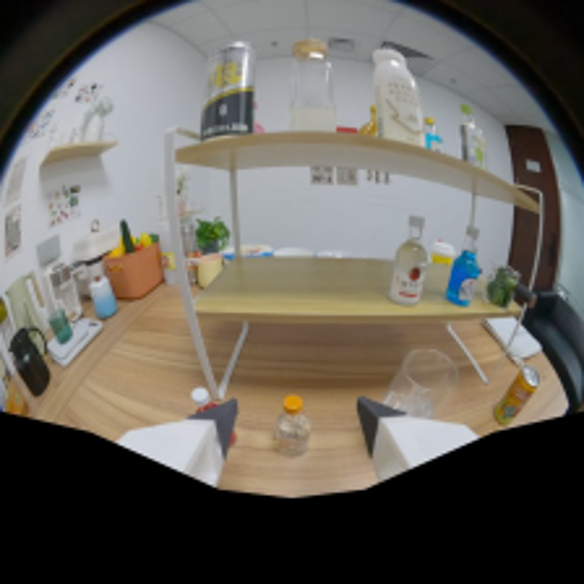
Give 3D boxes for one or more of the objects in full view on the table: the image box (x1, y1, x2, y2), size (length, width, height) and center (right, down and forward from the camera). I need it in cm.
small bottle with orange cap: [274, 394, 310, 456], [3.5, 2.5, 10.0], [0.0, 15.2, 20.7] cm

